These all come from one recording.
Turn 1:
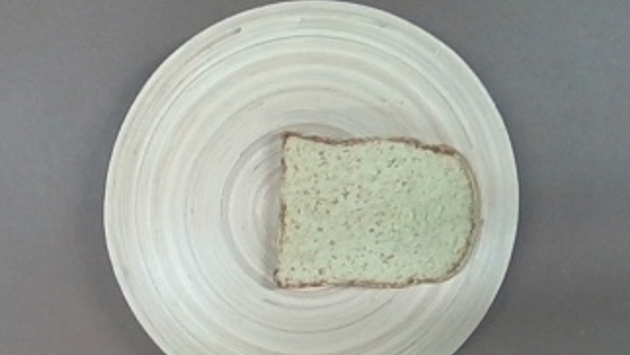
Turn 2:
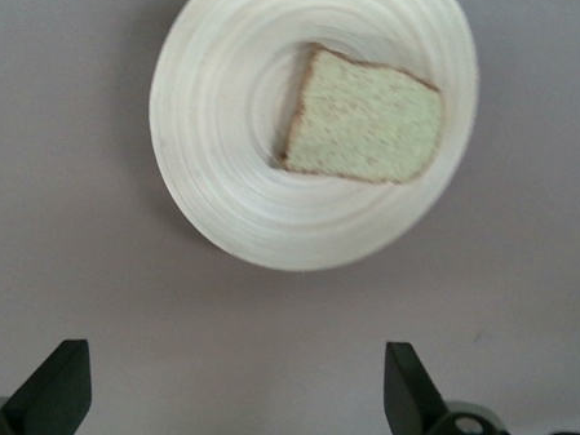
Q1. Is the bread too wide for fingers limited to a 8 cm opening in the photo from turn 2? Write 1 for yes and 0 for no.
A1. 1

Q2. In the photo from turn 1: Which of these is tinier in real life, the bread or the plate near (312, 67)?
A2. the bread

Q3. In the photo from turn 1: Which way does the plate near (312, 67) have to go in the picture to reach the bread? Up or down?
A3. down

